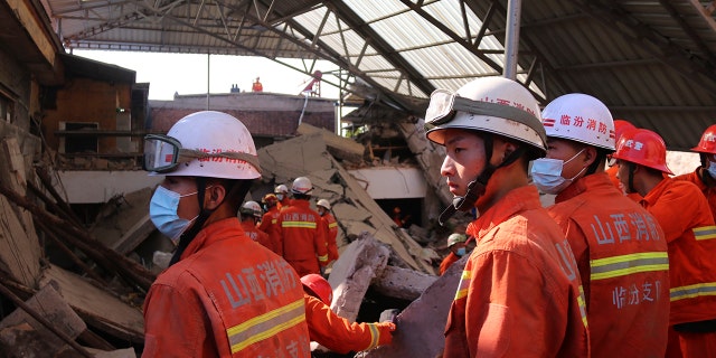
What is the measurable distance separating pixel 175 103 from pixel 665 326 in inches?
956

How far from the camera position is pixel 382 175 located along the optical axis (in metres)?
17.9

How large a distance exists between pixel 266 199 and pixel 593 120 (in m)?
8.74

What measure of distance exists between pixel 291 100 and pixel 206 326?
82.4ft

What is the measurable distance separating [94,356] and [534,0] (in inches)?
369

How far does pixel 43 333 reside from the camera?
4.65m

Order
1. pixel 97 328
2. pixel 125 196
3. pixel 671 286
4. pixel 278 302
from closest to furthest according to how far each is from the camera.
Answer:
pixel 278 302 → pixel 671 286 → pixel 97 328 → pixel 125 196

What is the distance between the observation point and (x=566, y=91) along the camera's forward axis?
13.3 m

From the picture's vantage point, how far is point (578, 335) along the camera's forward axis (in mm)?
1829

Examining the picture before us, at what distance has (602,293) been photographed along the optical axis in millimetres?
2482

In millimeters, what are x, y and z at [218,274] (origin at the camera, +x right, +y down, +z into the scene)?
(-439, 302, 2004)

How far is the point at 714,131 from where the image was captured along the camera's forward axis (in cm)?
486

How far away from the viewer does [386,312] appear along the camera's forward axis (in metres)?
4.29

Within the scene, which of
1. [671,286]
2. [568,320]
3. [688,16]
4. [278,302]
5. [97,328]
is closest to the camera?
[568,320]

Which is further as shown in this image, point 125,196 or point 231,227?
point 125,196

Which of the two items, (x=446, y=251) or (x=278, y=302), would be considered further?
(x=446, y=251)

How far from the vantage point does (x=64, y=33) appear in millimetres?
20359

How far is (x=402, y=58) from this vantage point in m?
16.4

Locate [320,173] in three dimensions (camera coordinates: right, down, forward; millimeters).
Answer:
(-869, -117, 14727)

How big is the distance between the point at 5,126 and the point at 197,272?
5.69 m

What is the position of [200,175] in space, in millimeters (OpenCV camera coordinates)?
(-555, -14, 2242)

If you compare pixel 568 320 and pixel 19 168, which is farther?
pixel 19 168

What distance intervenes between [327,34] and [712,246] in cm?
1416
